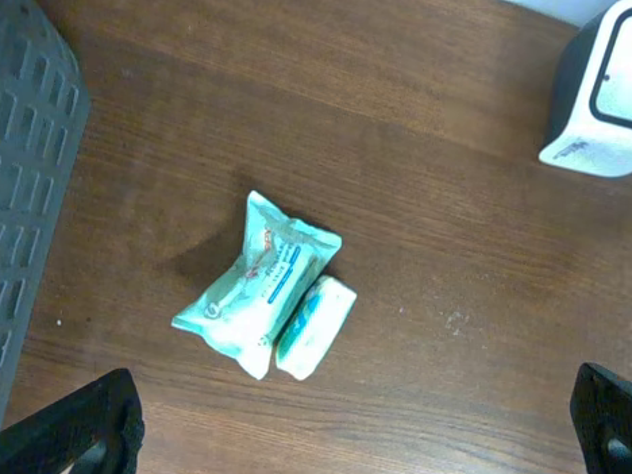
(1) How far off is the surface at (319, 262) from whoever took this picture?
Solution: 35.2 cm, roughly.
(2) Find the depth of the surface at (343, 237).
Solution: Around 37.8 cm.
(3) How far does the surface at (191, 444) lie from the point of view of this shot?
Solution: Approximately 36.4 cm.
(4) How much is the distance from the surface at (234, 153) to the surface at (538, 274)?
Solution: They're about 29.1 cm apart.
